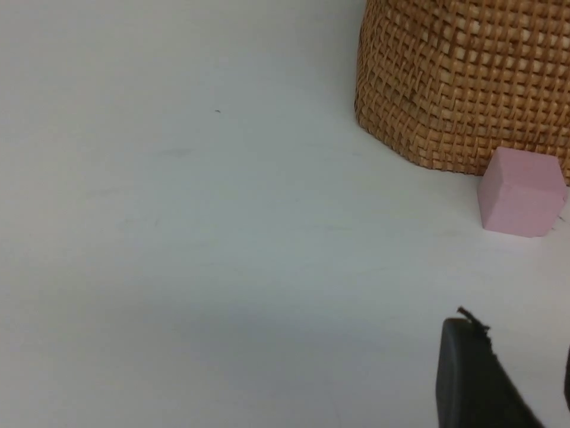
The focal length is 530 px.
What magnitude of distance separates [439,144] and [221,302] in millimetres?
164

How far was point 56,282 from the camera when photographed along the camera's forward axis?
9.64 inches

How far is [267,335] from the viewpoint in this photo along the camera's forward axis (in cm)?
23.3

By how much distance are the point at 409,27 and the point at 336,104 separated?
9.9 centimetres

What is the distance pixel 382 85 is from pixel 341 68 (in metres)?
0.10

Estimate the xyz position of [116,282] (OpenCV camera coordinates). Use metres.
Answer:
(-0.076, 0.031, 0.248)

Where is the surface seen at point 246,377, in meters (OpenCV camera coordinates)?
(-0.015, 0.066, 0.217)

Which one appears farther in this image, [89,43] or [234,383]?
[89,43]

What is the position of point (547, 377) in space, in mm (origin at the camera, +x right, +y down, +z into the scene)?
(115, 72, 230)

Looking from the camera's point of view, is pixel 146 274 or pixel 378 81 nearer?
pixel 146 274

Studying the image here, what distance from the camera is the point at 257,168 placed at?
1.051 ft

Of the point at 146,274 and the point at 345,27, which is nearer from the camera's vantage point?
the point at 146,274

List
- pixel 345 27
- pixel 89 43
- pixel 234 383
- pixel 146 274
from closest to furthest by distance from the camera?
pixel 234 383 → pixel 146 274 → pixel 89 43 → pixel 345 27

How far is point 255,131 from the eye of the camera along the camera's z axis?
0.35 meters

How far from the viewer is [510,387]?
0.08m

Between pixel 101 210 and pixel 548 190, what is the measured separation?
0.23m

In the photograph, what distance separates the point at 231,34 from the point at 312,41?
6.7cm

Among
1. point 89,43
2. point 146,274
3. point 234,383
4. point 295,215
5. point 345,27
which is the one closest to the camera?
point 234,383

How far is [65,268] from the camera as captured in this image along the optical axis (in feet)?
0.82

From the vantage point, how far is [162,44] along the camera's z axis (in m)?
0.42

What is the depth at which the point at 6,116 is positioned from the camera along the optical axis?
334mm

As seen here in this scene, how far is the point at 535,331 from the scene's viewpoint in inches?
9.75

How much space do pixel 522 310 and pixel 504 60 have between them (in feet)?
0.43
